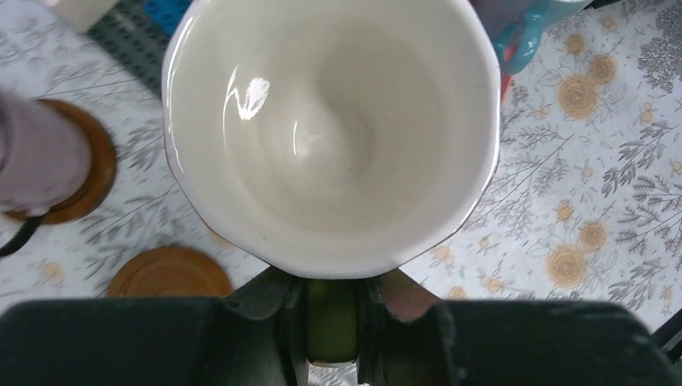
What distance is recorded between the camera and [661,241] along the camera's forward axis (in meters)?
0.350

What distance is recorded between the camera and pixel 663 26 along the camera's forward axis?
1.193 ft

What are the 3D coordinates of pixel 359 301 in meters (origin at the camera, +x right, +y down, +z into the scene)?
(0.004, 0.028, 0.091)

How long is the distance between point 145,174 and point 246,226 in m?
0.269

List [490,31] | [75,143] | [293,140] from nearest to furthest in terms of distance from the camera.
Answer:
[293,140] → [75,143] → [490,31]

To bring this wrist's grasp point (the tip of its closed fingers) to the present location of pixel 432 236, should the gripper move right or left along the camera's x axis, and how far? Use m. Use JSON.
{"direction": "right", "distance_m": 0.025}

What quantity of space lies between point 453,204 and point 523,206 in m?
0.291

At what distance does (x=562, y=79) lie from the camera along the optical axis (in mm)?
350

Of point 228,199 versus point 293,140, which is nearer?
point 228,199

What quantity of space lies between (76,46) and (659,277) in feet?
1.987

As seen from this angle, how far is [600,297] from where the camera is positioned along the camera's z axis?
34.1 cm

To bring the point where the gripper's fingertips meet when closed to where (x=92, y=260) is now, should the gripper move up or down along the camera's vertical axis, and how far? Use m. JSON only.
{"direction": "down", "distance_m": 0.038}

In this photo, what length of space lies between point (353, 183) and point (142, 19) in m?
0.305

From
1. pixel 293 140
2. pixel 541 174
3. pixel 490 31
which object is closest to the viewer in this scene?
pixel 293 140

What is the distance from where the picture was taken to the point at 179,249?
0.299 m

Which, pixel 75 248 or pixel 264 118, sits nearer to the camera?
pixel 264 118

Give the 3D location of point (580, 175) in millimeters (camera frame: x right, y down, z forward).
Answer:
(240, -21, 346)

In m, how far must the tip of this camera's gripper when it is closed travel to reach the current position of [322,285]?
0.050

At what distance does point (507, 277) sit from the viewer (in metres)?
0.333

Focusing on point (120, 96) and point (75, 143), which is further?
point (120, 96)

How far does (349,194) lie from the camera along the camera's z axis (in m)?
0.114

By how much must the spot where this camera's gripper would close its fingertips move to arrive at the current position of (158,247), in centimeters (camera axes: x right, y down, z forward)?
(-15.8, 2.5, 14.9)

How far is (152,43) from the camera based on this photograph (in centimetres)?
30.6

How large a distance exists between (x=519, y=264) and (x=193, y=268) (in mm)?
304

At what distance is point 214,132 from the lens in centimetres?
9.4

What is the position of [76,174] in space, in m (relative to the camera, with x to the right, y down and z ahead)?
(-0.217, -0.018, 0.278)

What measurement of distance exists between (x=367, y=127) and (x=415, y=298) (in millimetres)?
63
